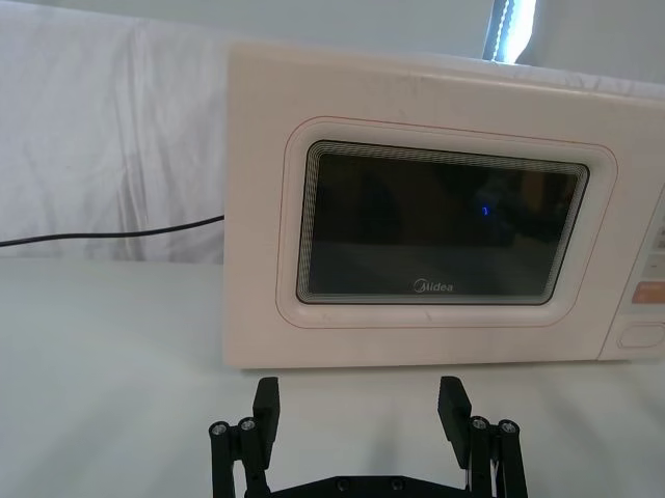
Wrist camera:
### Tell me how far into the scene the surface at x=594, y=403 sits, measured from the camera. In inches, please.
around 13.9 inches

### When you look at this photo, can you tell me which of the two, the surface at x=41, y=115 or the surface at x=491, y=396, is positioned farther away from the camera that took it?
the surface at x=41, y=115

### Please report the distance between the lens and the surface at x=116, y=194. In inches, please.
around 22.8 inches

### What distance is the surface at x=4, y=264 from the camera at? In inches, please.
around 20.6 inches

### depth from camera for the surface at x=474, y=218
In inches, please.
around 12.8 inches

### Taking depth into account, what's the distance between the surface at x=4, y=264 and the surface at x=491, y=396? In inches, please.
around 23.4 inches

